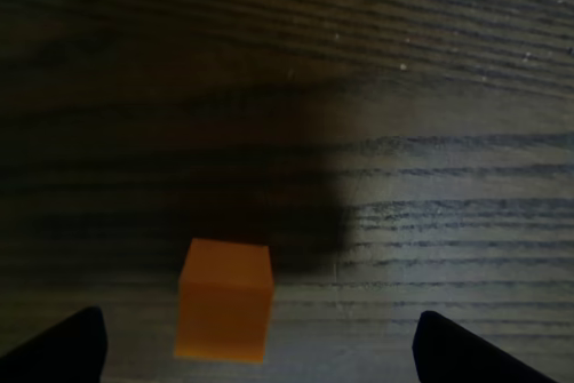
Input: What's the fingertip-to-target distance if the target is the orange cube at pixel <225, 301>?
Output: 11mm
